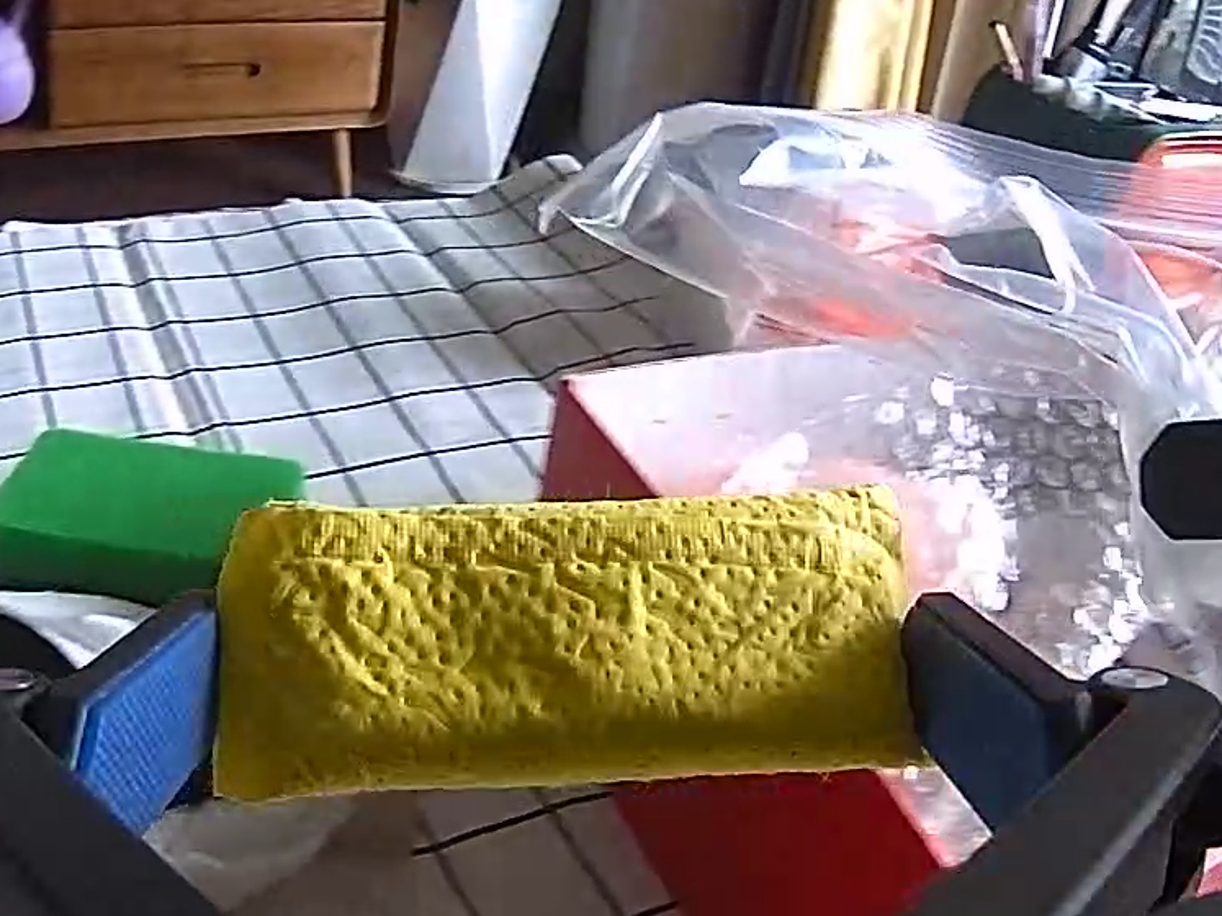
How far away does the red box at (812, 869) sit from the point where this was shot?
26.9 cm
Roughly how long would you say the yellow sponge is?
7.9 cm
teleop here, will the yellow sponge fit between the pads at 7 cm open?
Yes
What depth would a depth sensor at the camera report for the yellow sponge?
13.6 cm
